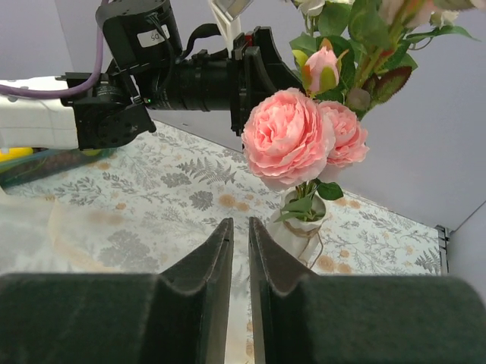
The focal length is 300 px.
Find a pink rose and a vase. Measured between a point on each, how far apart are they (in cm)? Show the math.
Pink rose: pixel (287, 138), depth ~ 21.1 cm
Vase: pixel (298, 235), depth ~ 40.3 cm
Difference in the image plane ~ 11.0 cm
Depth difference = 40.3 - 21.1 = 19.2 cm
Distance = sqrt(difference in the image plane**2 + depth difference**2) = sqrt(11.0**2 + 19.2**2) = 22.1 cm
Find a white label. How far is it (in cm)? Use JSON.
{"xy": [150, 38], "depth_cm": 28.1}
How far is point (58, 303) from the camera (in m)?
0.032
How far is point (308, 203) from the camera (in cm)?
37.3
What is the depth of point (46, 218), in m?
0.607
